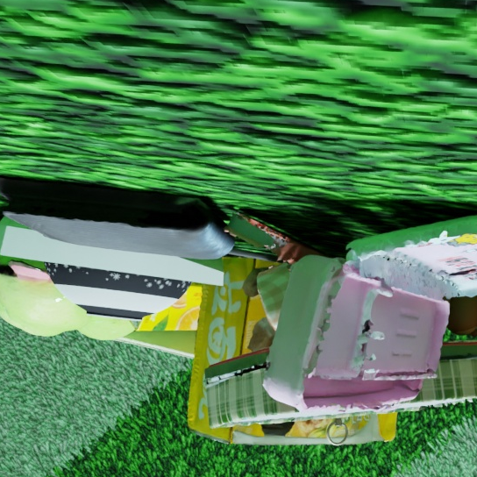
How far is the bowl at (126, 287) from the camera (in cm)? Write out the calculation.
Endpoints: (45, 266), (190, 285)
Physical size ≈ 11.4 cm
Apparent size = √((190 − 45)² + (285 − 266)²) = 146 px
Focal length ≈ 800 px
Depth = focal length × physical size ÷ apparent size = 800 × 11.4 ÷ 146 = 62.5 cm
